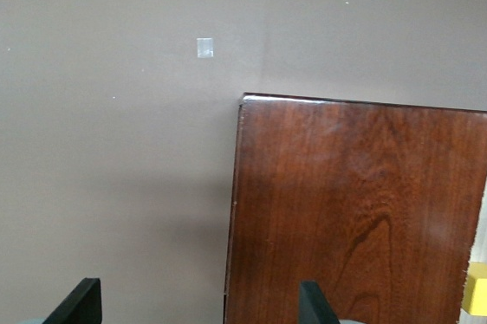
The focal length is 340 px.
What depth would a depth sensor at the camera report for the yellow block at <479, 301>, in m?
approx. 0.40 metres
Tell me whether the yellow block at <479, 301> is above or below the gripper axis in the wrist view, and how far. I need it in m.
down by 0.12 metres
Where is the yellow block at <479, 301> left-right relative to the gripper fingers, and how far, in m?
right by 0.32 metres
